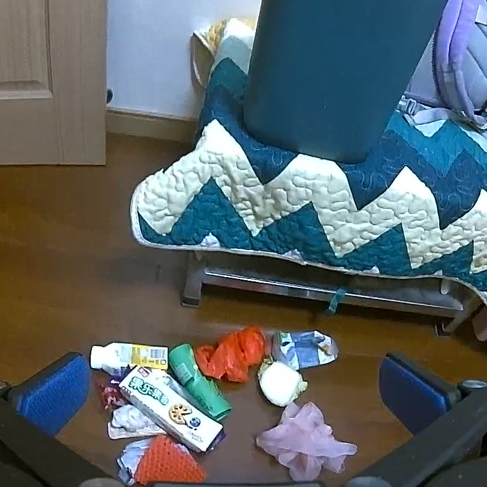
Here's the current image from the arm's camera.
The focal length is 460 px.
In a top-bottom mirrored copy of this photo, which side shows the dark teal bin seen at <340, 44>, right or left?

right

If the wrist rolled 180 degrees so the camera is upside down, would the white ball show up to the right or left of the green wrapper?

left

Suppose the small white bottle seen at <128, 354> gets packed so it sits right over the white ball. In the photo, does the small white bottle seen at <128, 354> move right or left?

right

